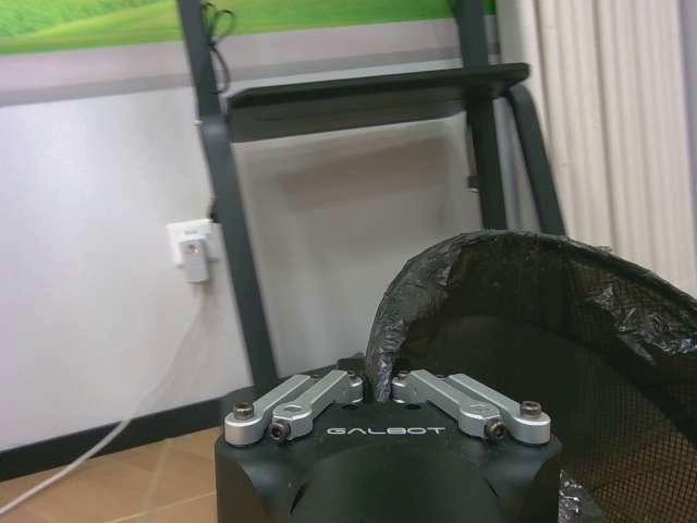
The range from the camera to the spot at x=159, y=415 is 87.3 centimetres.
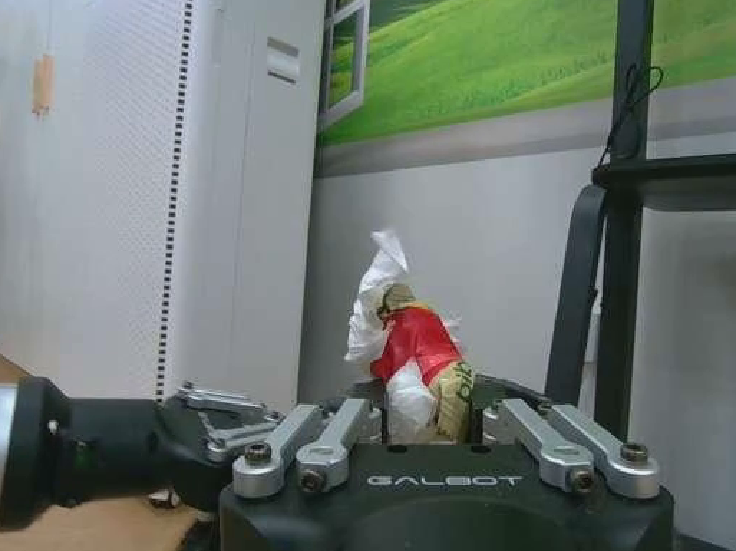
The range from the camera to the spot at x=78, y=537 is 88.8 centimetres.
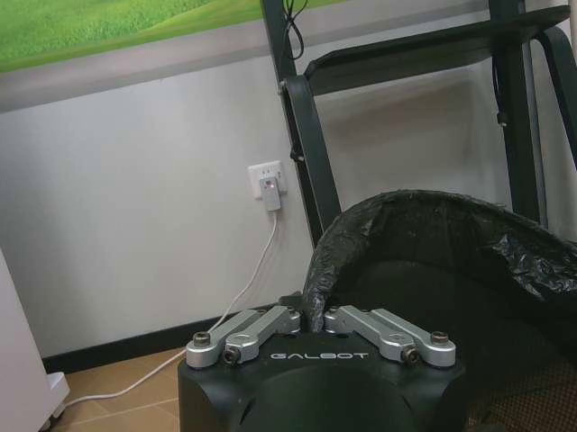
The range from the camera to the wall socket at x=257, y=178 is 90.0 centimetres.
